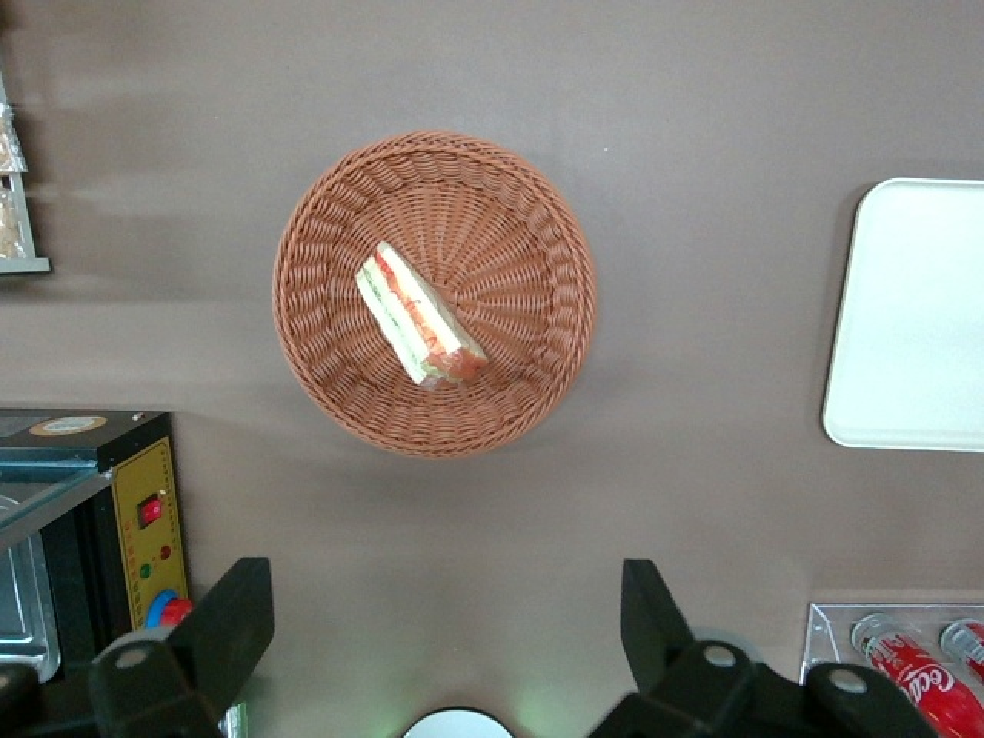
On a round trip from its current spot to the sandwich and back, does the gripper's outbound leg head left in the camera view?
yes

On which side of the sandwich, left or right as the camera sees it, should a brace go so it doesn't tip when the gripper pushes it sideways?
left

